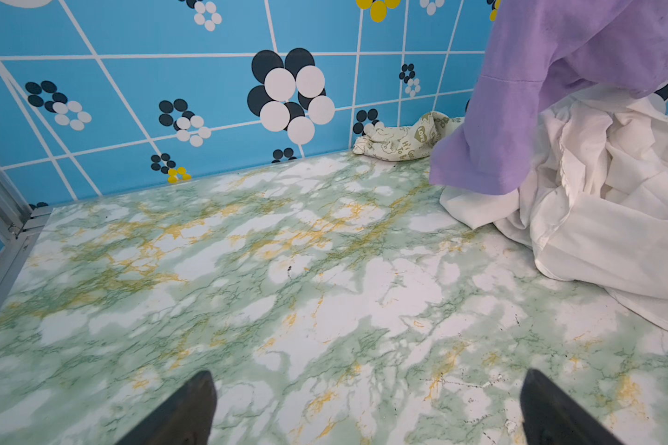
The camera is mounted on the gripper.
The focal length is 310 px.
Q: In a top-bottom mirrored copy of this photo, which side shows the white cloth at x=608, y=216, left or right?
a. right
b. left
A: a
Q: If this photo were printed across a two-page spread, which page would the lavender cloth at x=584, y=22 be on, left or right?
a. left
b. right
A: b
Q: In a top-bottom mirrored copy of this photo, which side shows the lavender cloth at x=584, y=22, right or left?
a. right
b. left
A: a
